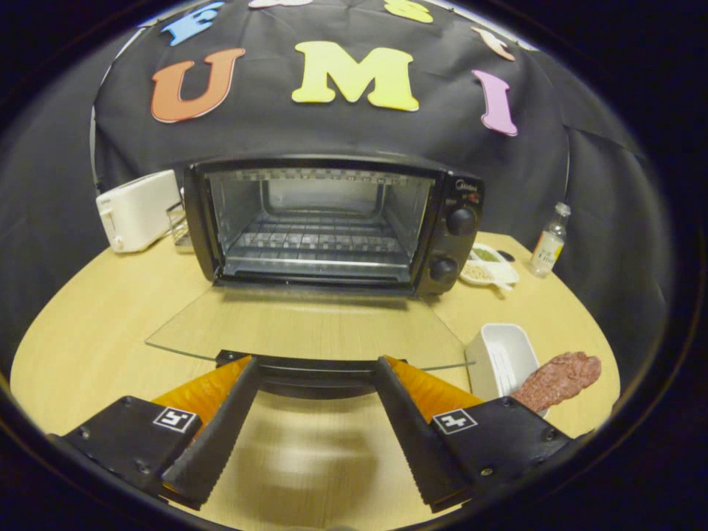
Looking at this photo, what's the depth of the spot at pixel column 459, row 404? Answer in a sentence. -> The z-distance from the camera to the spot at pixel column 459, row 404 is 8.2 cm.
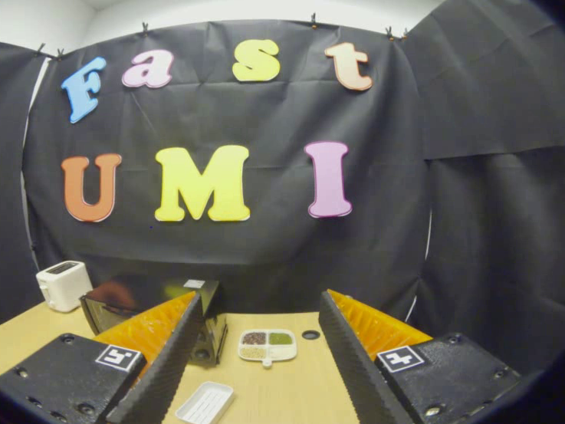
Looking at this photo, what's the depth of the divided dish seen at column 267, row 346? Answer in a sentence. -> The z-distance from the camera to the divided dish seen at column 267, row 346 is 58.4 cm.
